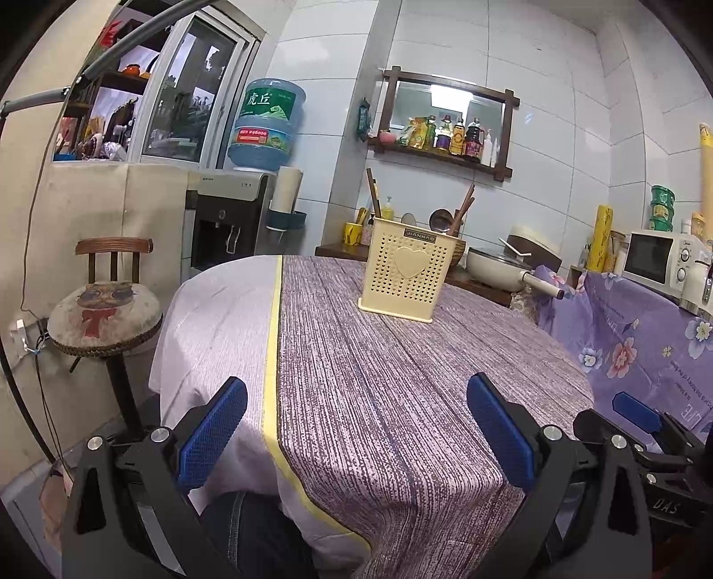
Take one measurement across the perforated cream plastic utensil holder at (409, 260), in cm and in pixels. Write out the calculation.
Real size: about 13.2 cm
Edge pixels: (367, 263), (444, 278)
Size in pixels = sqrt((444 - 367)^2 + (278 - 263)^2) = 78 px
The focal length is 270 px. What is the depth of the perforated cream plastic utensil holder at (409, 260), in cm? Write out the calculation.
Depth = focal length * real size / size in pixels = 270 * 13.2 / 78 = 45.7 cm
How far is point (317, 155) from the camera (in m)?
1.04
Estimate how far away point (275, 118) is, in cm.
83.0
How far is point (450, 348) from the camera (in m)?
0.38
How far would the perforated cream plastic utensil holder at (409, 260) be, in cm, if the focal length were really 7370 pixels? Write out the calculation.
Depth = focal length * real size / size in pixels = 7370 * 13.2 / 78 = 1247.2 cm
